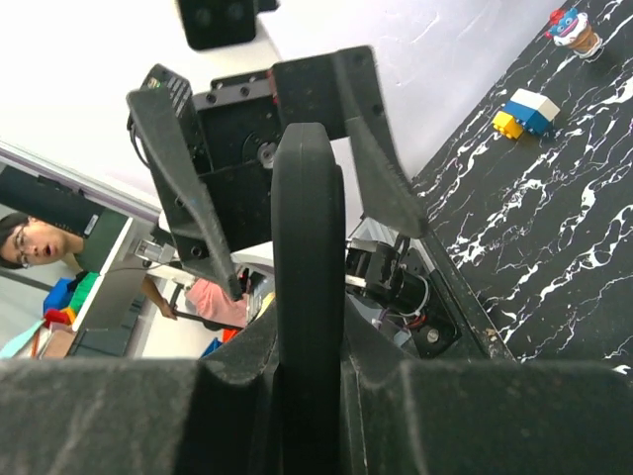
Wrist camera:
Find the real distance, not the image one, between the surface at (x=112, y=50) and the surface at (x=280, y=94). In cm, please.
around 56.3 centimetres

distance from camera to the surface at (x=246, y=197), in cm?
around 23.3 centimetres

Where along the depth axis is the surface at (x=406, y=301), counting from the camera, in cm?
around 55.9 centimetres

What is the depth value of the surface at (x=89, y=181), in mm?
around 729 millimetres

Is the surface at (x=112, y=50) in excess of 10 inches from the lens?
yes

